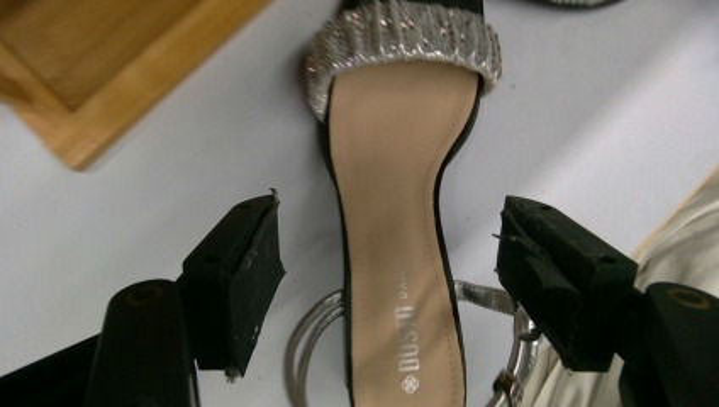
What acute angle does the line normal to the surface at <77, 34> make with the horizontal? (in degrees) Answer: 89 degrees
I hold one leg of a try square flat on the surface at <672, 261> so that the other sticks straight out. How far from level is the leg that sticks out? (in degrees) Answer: 85 degrees
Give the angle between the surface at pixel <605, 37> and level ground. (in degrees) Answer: 0 degrees
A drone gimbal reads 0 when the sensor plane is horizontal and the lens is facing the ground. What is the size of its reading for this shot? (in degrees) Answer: 5 degrees
